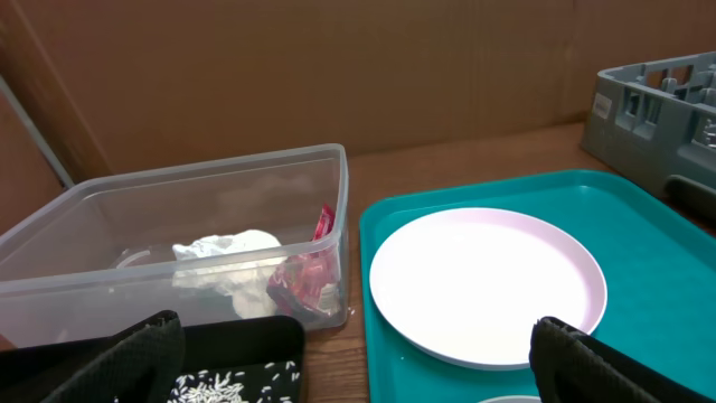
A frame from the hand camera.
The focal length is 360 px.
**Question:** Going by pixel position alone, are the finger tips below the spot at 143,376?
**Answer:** no

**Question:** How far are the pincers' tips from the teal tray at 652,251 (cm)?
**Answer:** 35.0

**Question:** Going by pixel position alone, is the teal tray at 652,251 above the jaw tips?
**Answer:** yes

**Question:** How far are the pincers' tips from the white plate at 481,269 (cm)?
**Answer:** 26.3

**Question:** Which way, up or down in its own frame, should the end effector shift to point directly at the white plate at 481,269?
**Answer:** down

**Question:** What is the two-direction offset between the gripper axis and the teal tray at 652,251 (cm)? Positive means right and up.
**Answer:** (26.5, -11.0)

